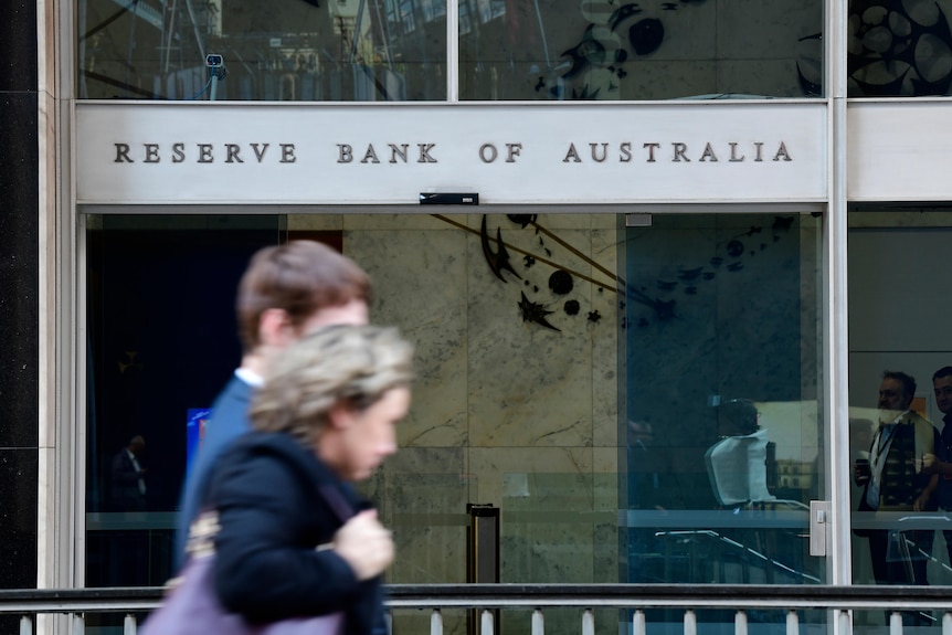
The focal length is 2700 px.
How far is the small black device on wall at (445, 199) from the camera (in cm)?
1405.5
